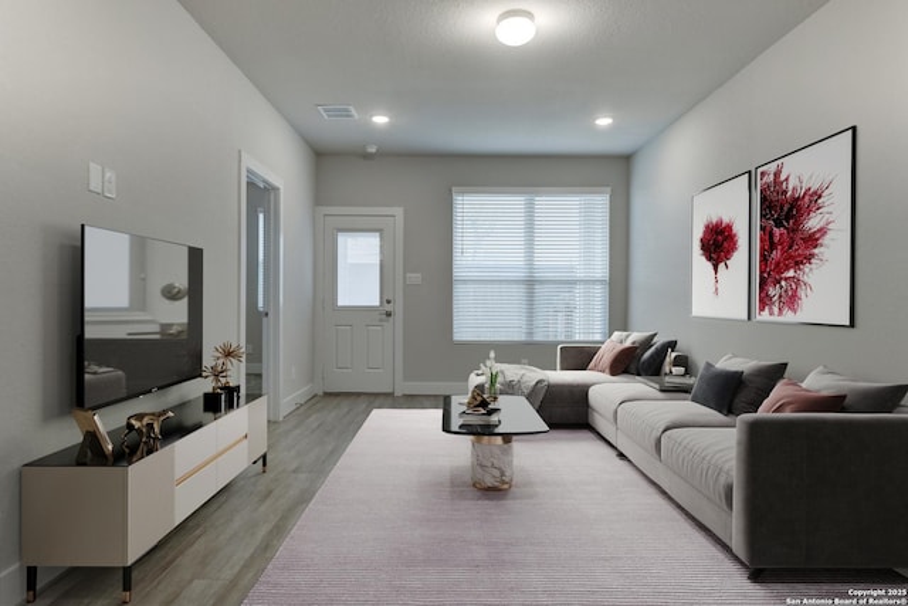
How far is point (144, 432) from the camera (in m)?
2.43
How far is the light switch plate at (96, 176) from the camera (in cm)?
257.6
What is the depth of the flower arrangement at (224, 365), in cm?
362.1
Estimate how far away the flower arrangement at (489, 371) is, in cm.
389.3
